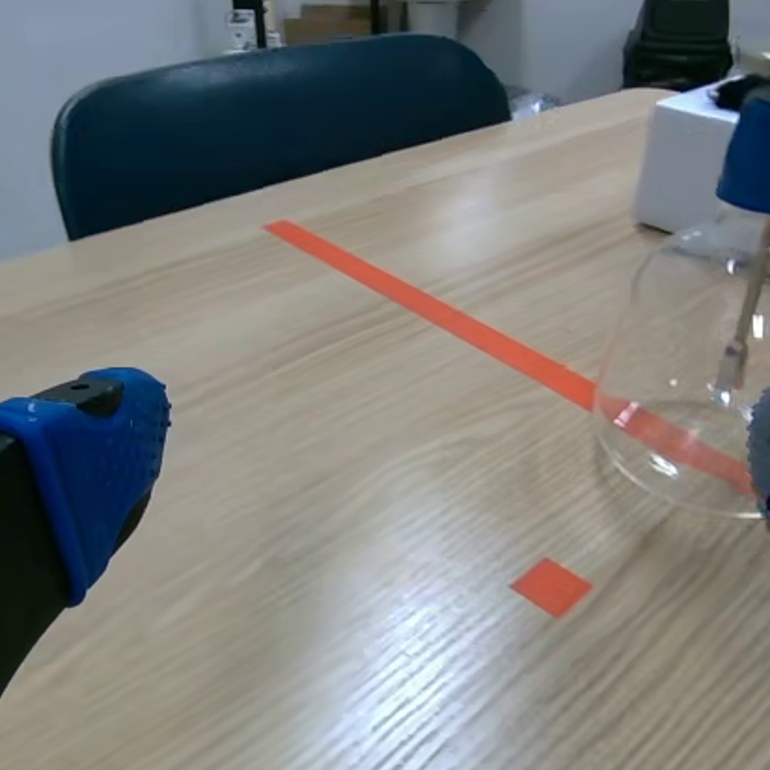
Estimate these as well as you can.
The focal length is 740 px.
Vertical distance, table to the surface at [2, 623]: 5 in
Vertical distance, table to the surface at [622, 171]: 0 in
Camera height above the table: 8 in
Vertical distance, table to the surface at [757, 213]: 4 in
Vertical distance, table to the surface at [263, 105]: 2 in
